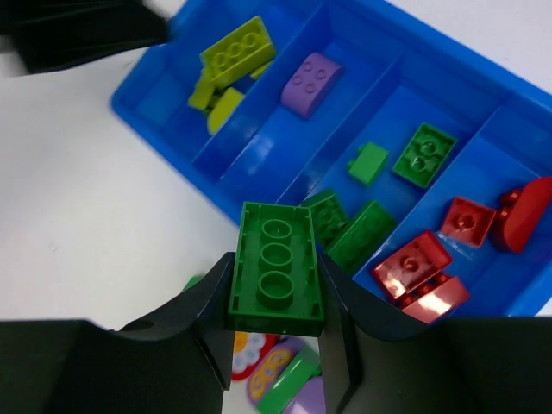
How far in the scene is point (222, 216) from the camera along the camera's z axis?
344mm

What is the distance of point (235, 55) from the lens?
0.986 ft

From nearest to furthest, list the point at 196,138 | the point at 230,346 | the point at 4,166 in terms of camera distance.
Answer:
the point at 230,346
the point at 196,138
the point at 4,166

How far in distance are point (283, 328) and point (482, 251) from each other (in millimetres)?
235

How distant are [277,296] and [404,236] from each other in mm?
200

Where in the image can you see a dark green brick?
(276, 268)

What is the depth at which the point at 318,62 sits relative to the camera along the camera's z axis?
315 millimetres

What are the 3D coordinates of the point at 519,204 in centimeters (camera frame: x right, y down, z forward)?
(17.7, -0.5, 25.0)

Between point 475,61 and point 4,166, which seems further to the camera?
point 4,166

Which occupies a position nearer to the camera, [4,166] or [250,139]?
[250,139]

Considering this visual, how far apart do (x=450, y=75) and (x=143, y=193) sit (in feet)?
1.024

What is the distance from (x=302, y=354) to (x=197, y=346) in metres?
0.224

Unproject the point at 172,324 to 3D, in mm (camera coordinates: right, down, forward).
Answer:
(-24, 25, 74)

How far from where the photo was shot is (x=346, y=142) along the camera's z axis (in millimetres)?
301

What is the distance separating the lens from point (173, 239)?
0.354 m

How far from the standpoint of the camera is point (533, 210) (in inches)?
9.75

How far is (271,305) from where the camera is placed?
11.4cm

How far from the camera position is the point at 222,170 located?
33.7 cm
